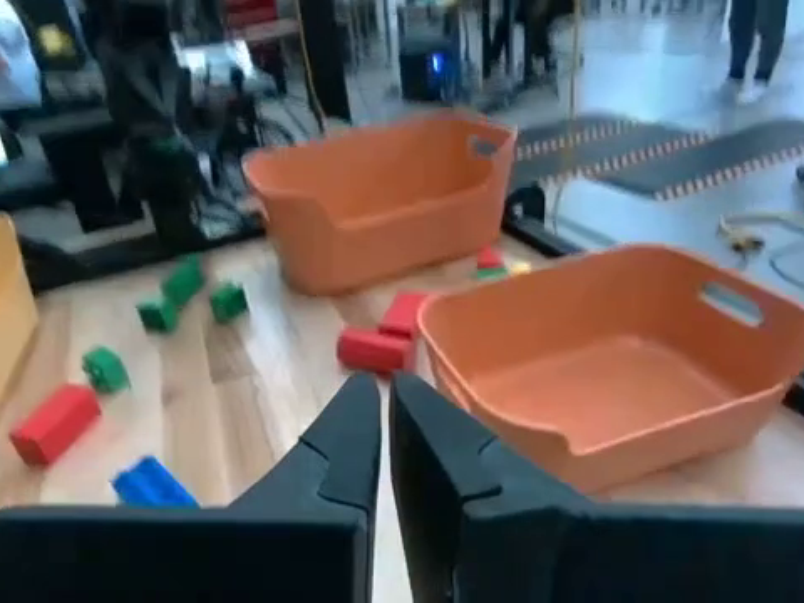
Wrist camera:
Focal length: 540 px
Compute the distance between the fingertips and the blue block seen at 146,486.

roughly 11.3 inches

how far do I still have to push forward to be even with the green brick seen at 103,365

About 12.6 inches, forward only.

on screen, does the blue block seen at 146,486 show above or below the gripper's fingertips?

The blue block seen at 146,486 appears below the gripper's fingertips in the photo.

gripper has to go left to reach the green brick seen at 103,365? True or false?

True

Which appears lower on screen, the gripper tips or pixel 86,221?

In the photo, the gripper tips appear lower than pixel 86,221.

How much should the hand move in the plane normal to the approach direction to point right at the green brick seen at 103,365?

The gripper should go 7.9 inches left and 6.1 inches down.

